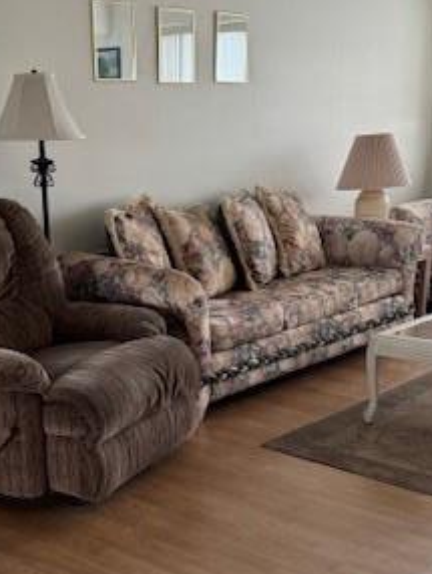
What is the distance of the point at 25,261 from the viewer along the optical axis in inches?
146

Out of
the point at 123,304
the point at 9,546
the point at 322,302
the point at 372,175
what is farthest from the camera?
the point at 372,175

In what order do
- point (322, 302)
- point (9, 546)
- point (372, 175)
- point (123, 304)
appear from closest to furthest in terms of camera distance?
point (9, 546) < point (123, 304) < point (322, 302) < point (372, 175)

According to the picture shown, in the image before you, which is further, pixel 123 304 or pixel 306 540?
pixel 123 304

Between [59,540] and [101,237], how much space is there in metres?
2.10

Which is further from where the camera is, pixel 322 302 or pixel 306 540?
pixel 322 302

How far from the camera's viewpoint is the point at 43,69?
4.27 meters

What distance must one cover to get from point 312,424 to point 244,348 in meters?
0.47

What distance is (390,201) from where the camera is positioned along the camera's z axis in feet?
23.1

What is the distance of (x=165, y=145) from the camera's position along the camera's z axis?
494cm

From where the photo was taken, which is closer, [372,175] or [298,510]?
[298,510]

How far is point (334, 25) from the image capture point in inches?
241

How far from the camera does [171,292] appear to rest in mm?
3749

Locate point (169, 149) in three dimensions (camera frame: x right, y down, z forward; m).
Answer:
(-0.26, -0.74, 4.97)

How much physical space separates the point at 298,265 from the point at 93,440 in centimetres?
245

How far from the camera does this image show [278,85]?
5.71 metres

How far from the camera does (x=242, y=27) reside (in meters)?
5.35

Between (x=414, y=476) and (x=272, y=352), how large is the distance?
112 centimetres

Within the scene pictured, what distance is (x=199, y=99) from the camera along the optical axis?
5.14 meters

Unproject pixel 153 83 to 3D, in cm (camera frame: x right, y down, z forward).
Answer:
(-33, -106, 483)

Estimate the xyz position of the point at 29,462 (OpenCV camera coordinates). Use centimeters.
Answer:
(-62, 59, 291)

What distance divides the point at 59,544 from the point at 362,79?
4.60m

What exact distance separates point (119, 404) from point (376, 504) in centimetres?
97
